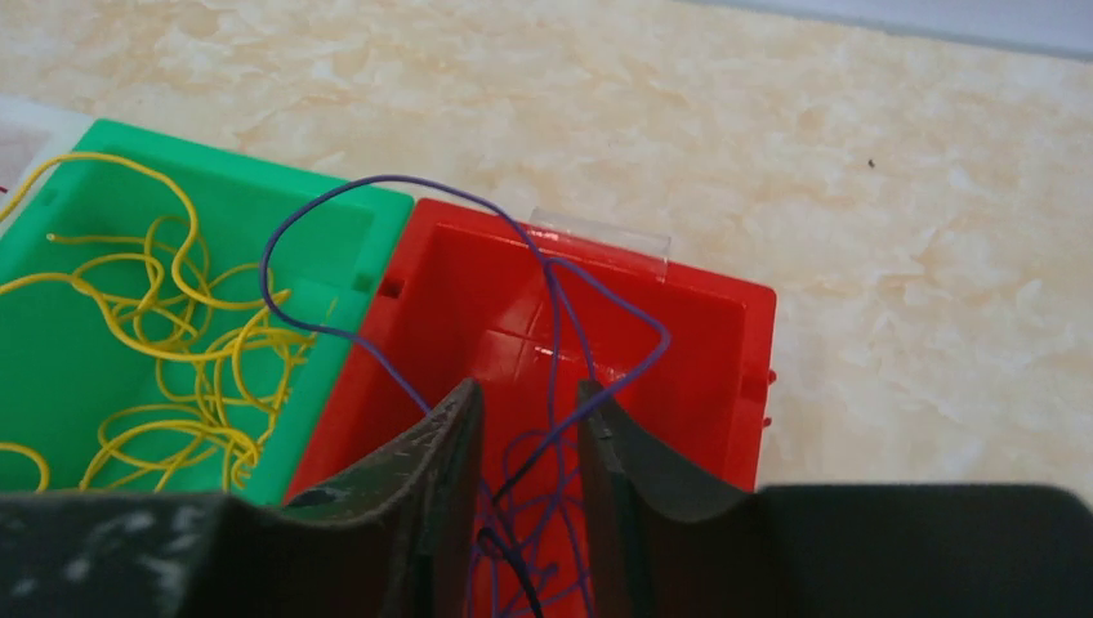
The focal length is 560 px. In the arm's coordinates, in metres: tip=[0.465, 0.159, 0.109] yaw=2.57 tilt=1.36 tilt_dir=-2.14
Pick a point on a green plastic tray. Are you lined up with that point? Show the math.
Green plastic tray: at (74, 376)
Spot straight below the gripper: (534, 461)
Error right in the picture ≈ -0.163 m
Error up in the picture ≈ 0.019 m
Picture right, in the arm's axes = (cos(yaw), sin(yaw)) = (cos(2.57), sin(2.57)) = (-0.841, 0.541)
Picture up, in the arm's axes = (-sin(yaw), cos(yaw)) = (-0.541, -0.841)
Move = error right × picture right + error up × picture up = -0.163 × (-0.841, 0.541) + 0.019 × (-0.541, -0.841) = (0.127, -0.104) m
New position = tip + move = (0.465, 0.159) + (0.127, -0.104) = (0.592, 0.055) m
Length of the move = √(0.127² + (-0.104)²) = 0.164 m
Lined up (within 0.02 m)? 0.164 ≥ 0.02, so no
